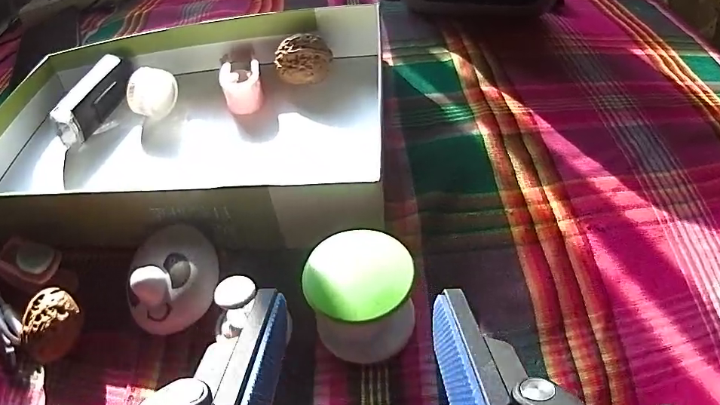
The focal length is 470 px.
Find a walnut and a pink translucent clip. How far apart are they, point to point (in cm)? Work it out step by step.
Walnut: at (302, 55), depth: about 24.3 cm
Pink translucent clip: at (239, 82), depth: about 24.5 cm
Offset in the image plane: about 3.8 cm
Depth offset = 24.5 - 24.3 = 0.2 cm
Total distance = sqrt(offset in the image plane^2 + depth offset^2) = sqrt(3.8^2 + 0.2^2) = 3.8 cm
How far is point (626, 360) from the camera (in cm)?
13.1
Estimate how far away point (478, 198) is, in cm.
19.1
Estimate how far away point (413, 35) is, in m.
0.295
